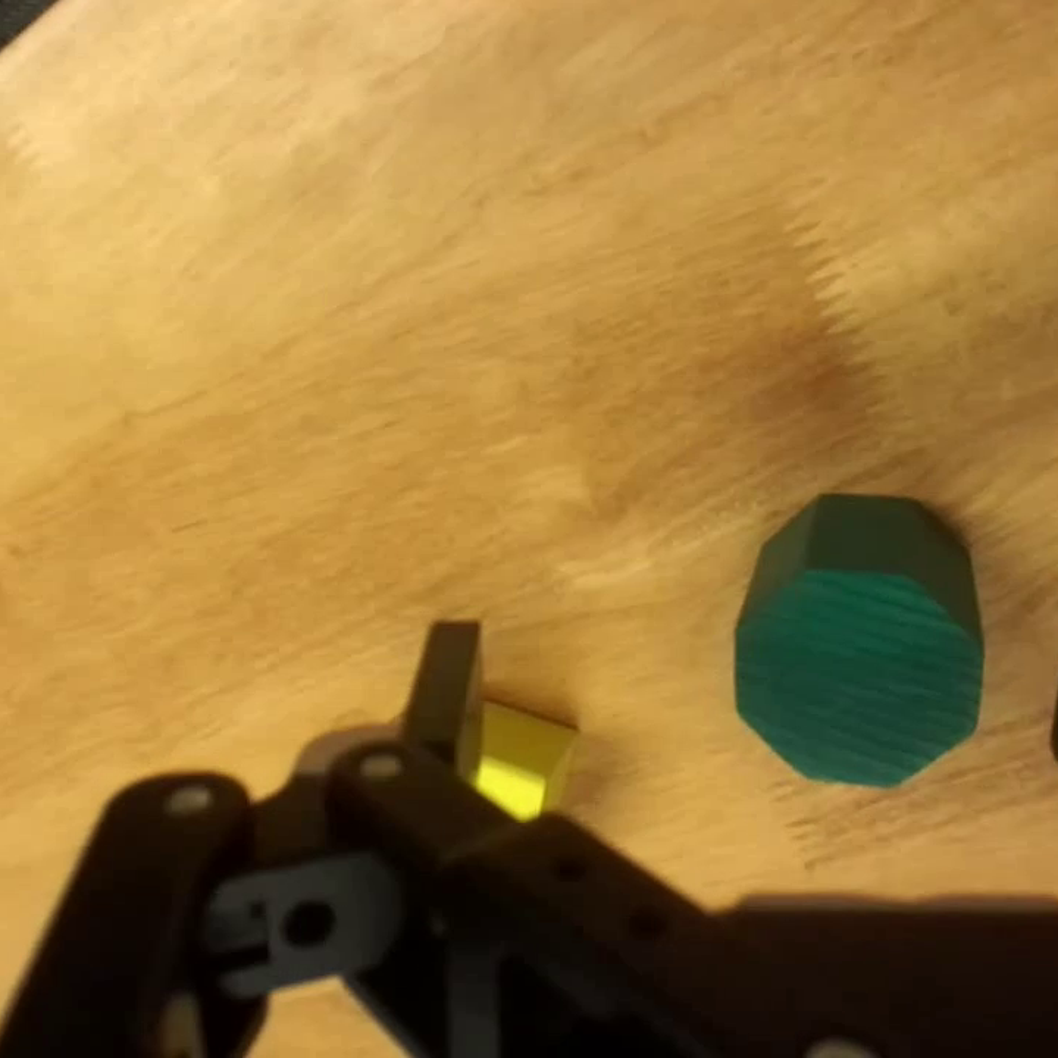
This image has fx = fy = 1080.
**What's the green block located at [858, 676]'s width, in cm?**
3.7 cm

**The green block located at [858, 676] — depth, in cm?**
16.6 cm

